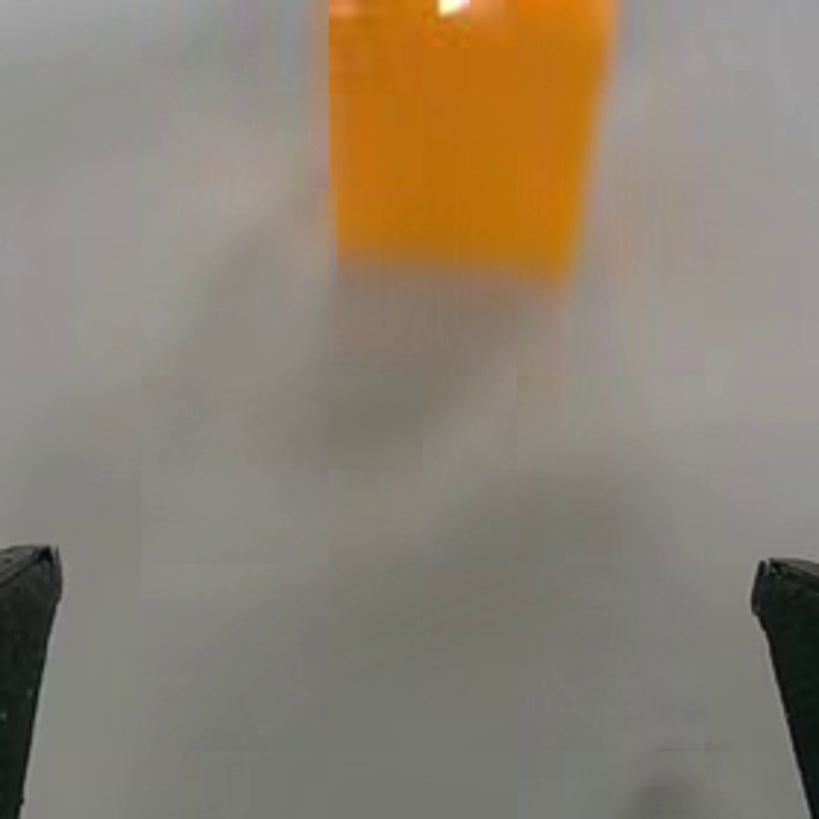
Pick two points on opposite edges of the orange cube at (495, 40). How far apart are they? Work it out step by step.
Physical span ~ 3.6 cm
Edge pixels: (326, 24), (609, 52)
Apparent span = sqrt((609 - 326)**2 + (52 - 24)**2) = 284 px
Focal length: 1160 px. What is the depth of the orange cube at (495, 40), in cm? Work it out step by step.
Depth = focal length * physical span / apparent span = 1160 * 3.6 / 284 = 14.7 cm
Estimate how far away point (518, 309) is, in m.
0.165
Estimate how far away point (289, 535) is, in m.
0.147
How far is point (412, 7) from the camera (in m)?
0.142
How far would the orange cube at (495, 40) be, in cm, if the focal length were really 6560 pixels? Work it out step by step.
Depth = focal length * physical span / apparent span = 6560 * 3.6 / 284 = 83.2 cm
